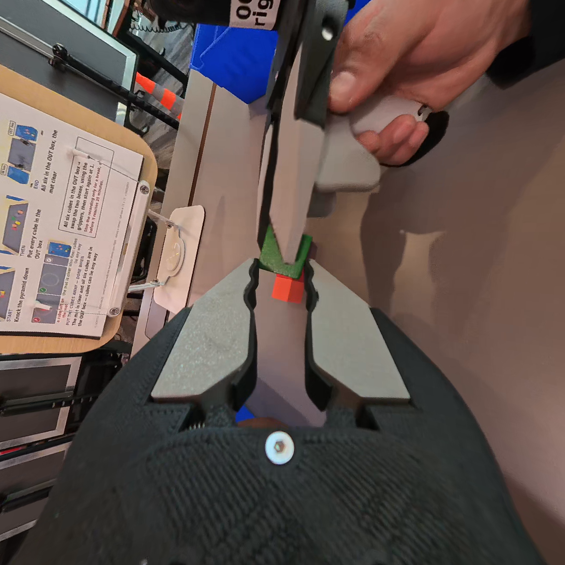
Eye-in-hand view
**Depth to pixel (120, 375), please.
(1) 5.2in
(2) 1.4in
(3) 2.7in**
(3)

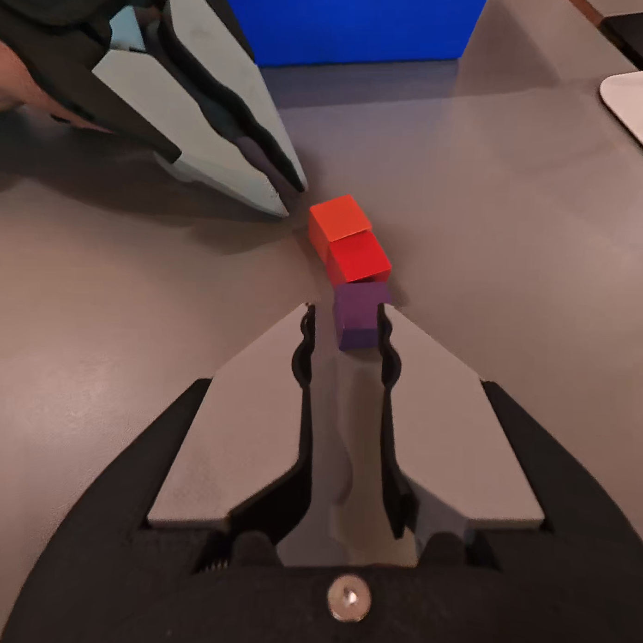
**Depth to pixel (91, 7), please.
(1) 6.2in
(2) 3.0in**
(1)

